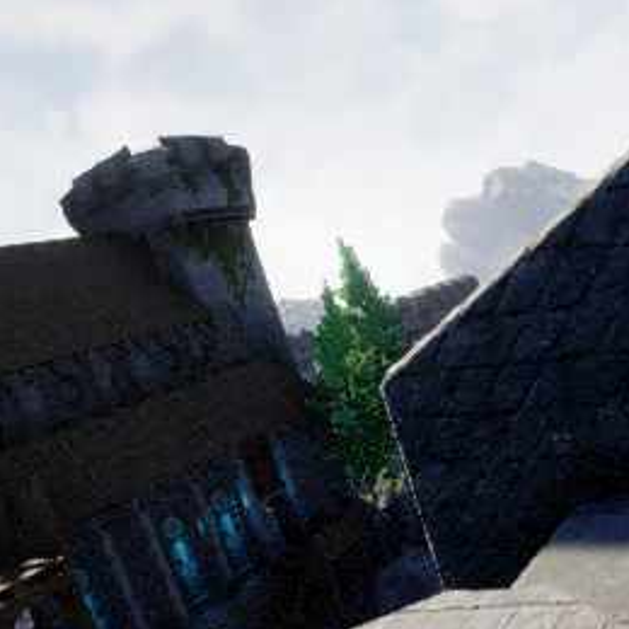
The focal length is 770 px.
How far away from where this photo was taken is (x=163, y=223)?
40669 mm

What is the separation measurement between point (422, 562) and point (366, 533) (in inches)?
205

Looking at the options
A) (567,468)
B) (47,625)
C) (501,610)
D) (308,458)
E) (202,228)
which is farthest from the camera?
(202,228)

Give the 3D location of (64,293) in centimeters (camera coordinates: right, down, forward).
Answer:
(-1107, -61, 3627)

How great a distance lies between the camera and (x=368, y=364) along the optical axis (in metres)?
39.4

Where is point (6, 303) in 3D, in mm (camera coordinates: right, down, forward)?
(-12745, -158, 33903)

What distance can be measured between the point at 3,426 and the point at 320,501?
1588 cm

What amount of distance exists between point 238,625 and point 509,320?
32.4 metres

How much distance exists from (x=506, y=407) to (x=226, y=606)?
1267 inches

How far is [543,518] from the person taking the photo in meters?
2.22

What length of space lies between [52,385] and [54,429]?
1.89 meters

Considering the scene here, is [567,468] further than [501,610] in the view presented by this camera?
Yes

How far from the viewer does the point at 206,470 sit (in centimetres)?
3378

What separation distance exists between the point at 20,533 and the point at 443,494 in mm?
20648

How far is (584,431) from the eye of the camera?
2.12 meters

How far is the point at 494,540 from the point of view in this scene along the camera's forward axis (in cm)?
233

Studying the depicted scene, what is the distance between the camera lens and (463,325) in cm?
228

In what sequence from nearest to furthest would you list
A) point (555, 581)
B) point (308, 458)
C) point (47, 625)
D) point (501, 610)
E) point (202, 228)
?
point (501, 610) → point (555, 581) → point (47, 625) → point (308, 458) → point (202, 228)

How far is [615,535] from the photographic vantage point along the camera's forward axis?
5.78 ft

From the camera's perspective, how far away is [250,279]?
1755 inches

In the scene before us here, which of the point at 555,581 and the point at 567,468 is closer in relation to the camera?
the point at 555,581

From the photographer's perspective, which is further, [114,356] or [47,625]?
[114,356]

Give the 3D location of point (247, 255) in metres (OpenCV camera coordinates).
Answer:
(-3.58, -2.93, 45.01)
